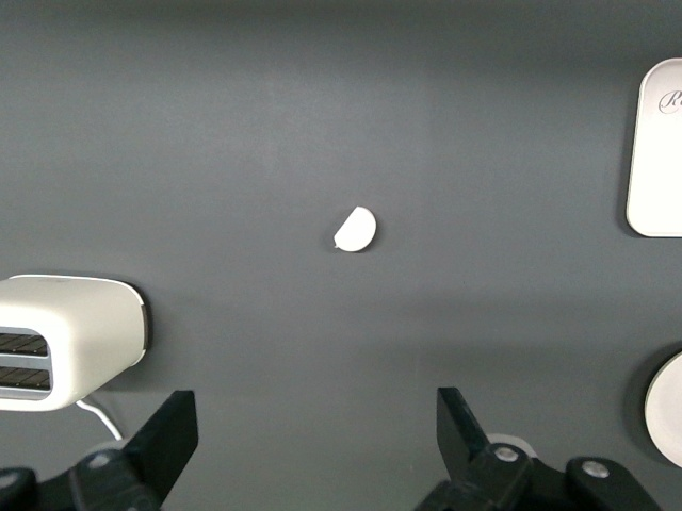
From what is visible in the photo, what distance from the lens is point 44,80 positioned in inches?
22.68

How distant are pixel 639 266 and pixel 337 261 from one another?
0.412 m

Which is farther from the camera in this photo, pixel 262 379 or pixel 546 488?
pixel 262 379

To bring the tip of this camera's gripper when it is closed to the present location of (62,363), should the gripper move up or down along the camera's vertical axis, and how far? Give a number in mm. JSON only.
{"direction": "down", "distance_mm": 54}

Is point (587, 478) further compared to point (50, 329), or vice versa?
point (50, 329)

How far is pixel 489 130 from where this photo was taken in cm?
54.2

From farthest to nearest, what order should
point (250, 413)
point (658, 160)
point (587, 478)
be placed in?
point (250, 413), point (658, 160), point (587, 478)

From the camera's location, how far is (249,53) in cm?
55.0

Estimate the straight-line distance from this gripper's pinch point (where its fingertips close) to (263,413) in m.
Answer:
0.512

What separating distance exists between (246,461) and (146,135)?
1.685ft

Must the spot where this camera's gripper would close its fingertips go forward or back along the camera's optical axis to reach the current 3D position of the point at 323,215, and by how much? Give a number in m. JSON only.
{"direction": "forward", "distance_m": 0.413}

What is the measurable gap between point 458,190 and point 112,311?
0.491 meters

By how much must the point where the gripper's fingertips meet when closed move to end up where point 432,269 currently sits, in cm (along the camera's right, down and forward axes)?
(13.3, -4.9, 41.3)

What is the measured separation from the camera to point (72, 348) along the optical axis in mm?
464

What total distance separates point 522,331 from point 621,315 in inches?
5.34

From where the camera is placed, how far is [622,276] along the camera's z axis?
0.559 metres

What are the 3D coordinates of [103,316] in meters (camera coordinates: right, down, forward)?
(-0.307, 0.072, 0.524)

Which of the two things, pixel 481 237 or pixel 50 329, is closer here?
pixel 50 329

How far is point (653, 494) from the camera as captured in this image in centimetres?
60.7

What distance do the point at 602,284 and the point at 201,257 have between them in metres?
0.564

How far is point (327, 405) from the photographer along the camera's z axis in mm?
622

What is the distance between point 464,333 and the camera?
58.8 cm

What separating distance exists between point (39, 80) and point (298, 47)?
14.59 inches

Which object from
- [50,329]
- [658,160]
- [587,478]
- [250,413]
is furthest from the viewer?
[250,413]

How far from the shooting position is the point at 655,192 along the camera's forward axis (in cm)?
53.5

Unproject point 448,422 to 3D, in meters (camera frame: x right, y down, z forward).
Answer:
(0.033, 0.052, 0.132)

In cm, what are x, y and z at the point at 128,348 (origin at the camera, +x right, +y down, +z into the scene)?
(-29.8, 12.3, 56.7)
